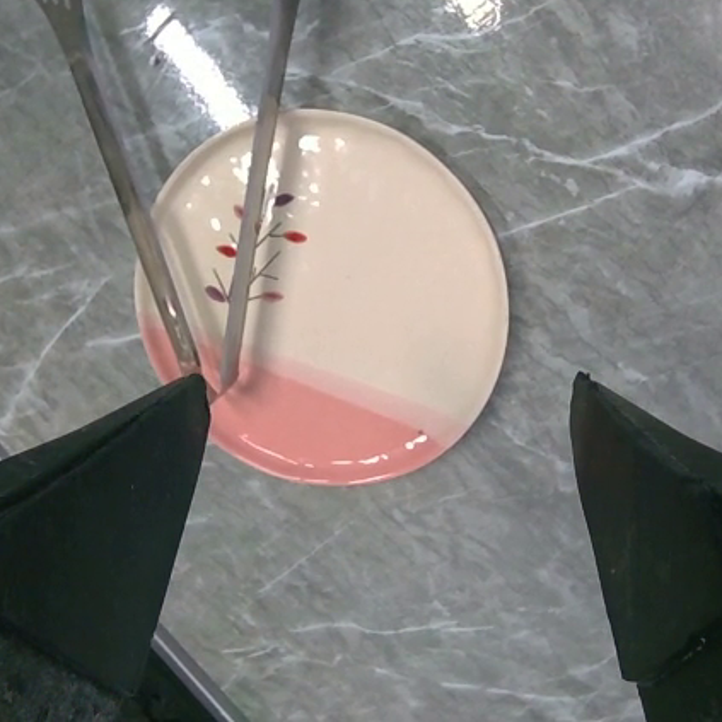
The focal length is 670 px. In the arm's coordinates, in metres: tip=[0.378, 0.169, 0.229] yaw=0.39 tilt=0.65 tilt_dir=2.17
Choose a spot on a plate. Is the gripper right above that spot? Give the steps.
Plate: pixel (379, 308)
Spot straight below the gripper: (466, 248)
Gap right in the image ≈ -0.047 m
Gap up in the image ≈ -0.034 m
Image right, in the arm's axes = (cos(yaw), sin(yaw)) = (cos(0.39), sin(0.39)) = (0.925, 0.380)
Image up, in the arm's axes = (-sin(yaw), cos(yaw)) = (-0.380, 0.925)
Move = gap right × image right + gap up × image up = -0.047 × (0.925, 0.380) + (-0.034) × (-0.380, 0.925) = (-0.031, -0.049) m
New position = tip + move = (0.378, 0.169) + (-0.031, -0.049) = (0.347, 0.120) m
Length of the move = √((-0.031)² + (-0.049)²) = 0.058 m
Lined up (within 0.02 m)? 0.058 ≥ 0.02, so no
